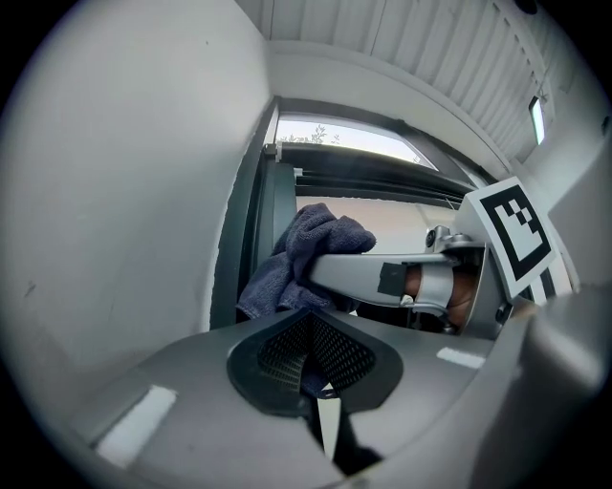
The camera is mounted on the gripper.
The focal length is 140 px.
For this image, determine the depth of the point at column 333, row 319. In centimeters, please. ~8.7 cm
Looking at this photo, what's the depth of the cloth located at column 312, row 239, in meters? ~0.101 m
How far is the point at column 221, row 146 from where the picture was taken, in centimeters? ~15.2 cm
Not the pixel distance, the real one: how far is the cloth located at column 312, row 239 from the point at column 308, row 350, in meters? ~0.088 m
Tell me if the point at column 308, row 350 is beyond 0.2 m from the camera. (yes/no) no
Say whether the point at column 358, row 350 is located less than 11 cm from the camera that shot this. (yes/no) yes
